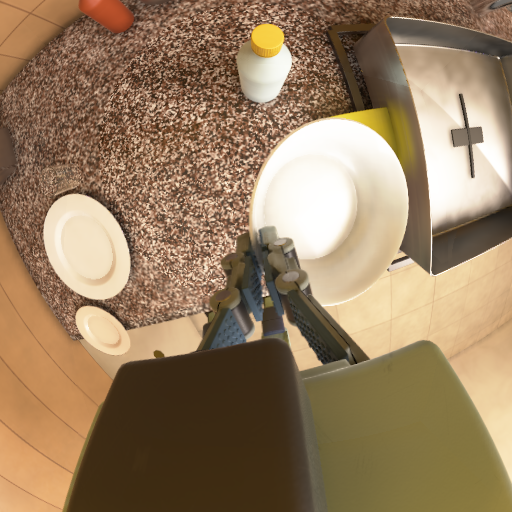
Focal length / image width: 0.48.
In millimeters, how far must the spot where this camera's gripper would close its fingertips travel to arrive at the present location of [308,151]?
102

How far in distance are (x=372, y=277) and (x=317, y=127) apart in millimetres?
139

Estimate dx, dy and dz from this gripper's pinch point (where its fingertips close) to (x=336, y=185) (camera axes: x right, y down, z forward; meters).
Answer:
(0.073, -0.066, 0.044)

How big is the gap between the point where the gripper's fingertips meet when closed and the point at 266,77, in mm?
217

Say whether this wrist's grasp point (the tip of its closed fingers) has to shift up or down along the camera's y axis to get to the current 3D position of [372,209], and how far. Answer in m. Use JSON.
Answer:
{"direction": "up", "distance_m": 0.045}

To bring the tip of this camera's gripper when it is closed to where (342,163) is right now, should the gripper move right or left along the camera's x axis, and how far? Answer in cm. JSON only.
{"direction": "right", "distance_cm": 7.8}

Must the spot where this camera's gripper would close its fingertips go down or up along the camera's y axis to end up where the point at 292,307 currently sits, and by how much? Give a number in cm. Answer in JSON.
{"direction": "down", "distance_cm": 2.3}

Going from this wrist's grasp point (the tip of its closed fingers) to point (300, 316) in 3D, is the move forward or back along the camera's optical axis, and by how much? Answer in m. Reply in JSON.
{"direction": "back", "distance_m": 0.075}

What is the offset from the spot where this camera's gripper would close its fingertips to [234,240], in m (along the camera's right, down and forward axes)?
(-0.045, -0.029, 0.295)

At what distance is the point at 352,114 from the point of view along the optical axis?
0.326 meters

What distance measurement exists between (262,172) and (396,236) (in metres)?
0.143

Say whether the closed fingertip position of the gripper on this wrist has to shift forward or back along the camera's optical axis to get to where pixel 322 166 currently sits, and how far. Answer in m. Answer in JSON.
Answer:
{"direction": "forward", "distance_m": 0.035}

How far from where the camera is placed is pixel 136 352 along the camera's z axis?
1.012 m

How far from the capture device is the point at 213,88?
349mm

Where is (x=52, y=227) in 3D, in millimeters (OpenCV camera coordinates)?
(-473, -66, 427)

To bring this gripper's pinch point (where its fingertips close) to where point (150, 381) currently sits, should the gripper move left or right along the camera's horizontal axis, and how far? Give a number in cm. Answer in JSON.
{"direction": "left", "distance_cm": 1.9}

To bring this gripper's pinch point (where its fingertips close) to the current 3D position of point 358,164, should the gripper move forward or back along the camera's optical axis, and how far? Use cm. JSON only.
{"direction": "forward", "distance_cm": 3.2}

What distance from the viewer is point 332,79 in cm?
34.1

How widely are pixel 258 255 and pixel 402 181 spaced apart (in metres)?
0.144

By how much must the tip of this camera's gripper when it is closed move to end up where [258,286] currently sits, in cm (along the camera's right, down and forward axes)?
(-0.2, 1.9, -3.0)
